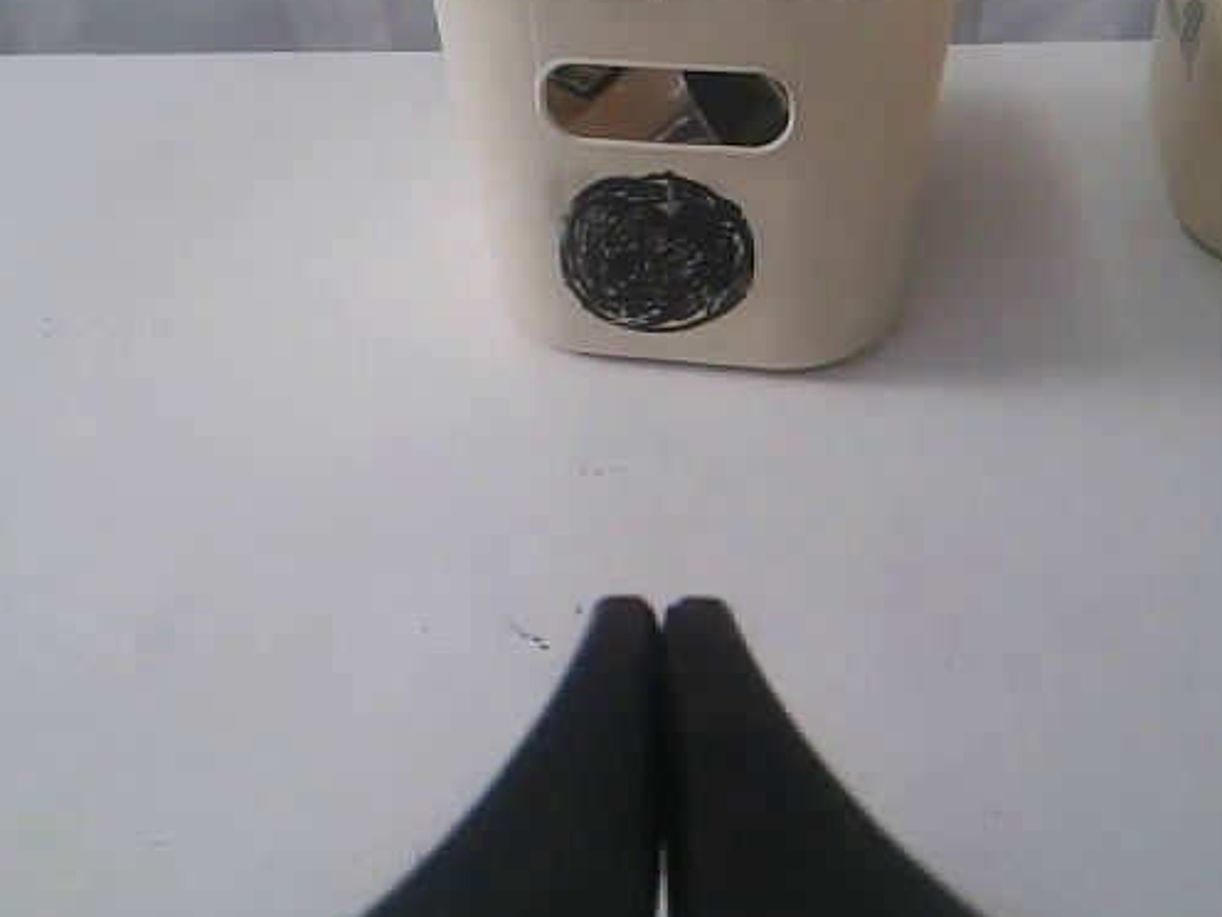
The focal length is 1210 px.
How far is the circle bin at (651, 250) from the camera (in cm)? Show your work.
True size ≈ 15.6 cm
Opposite edges: (454, 97), (937, 97)
Size in the image = 937 - 454 = 483 px
Distance from the camera = focal length × true size / size in the image = 1210 × 15.6 / 483 = 39.1 cm
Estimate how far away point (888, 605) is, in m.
0.345
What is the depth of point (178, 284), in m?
0.501
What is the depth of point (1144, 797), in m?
0.291
